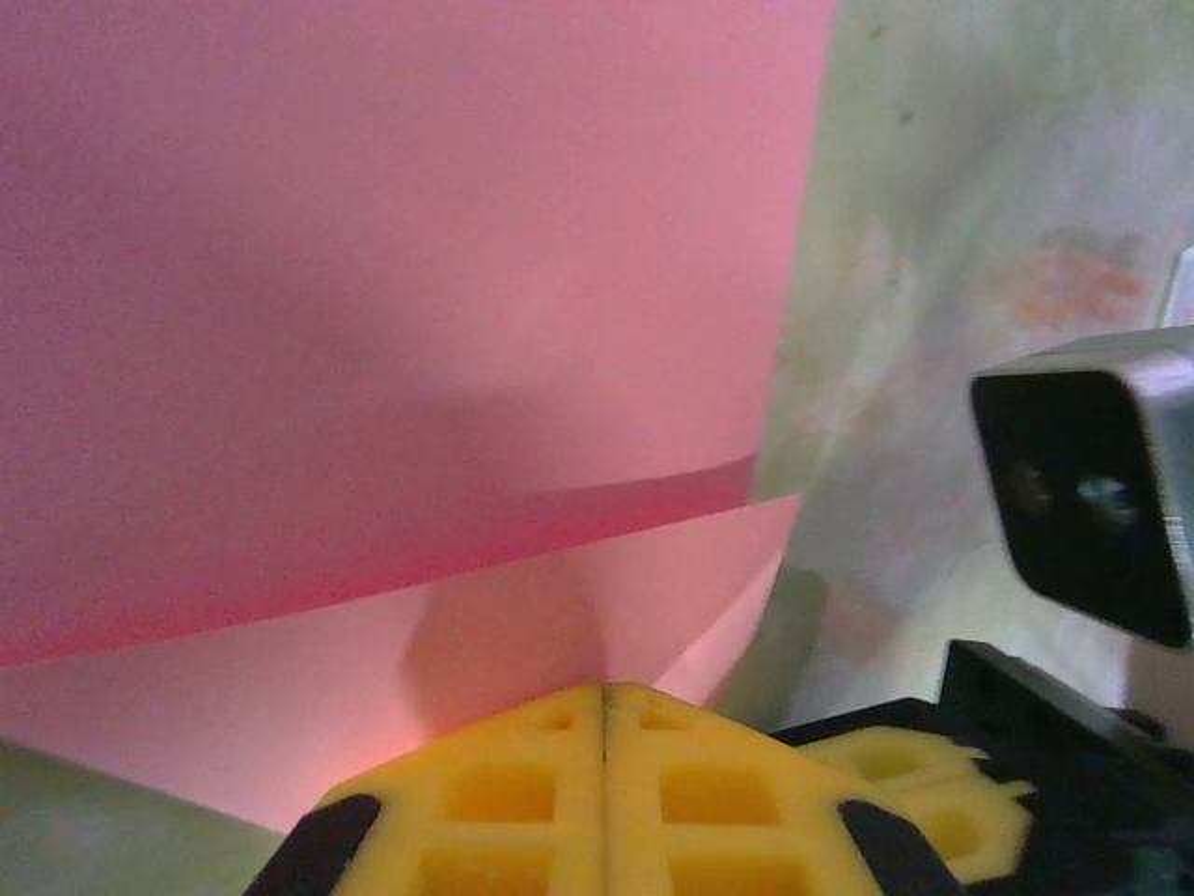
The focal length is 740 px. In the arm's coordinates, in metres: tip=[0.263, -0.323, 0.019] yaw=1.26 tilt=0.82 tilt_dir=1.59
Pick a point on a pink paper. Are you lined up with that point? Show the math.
Pink paper: at (243, 719)
Spot straight below the gripper: (598, 672)
Gap right in the picture: about -0.043 m
Gap up in the picture: about 0.012 m (measured in the arm's xy plane; from this camera angle, the point appears below the landing spot)
Picture right, in the arm's axes = (cos(yaw), sin(yaw)) = (cos(1.26), sin(1.26)) = (0.306, 0.952)
Picture up, in the arm's axes = (-sin(yaw), cos(yaw)) = (-0.952, 0.306)
Move = gap right * picture right + gap up * picture up = -0.043 * (0.306, 0.952) + 0.012 * (-0.952, 0.306) = (-0.025, -0.037) m
New position = tip + move = (0.263, -0.323) + (-0.025, -0.037) = (0.238, -0.360) m
Length of the move = sqrt((-0.025)^2 + (-0.037)^2) = 0.045 m
Lined up (within 0.02 m)? 0.045 >= 0.02, so no
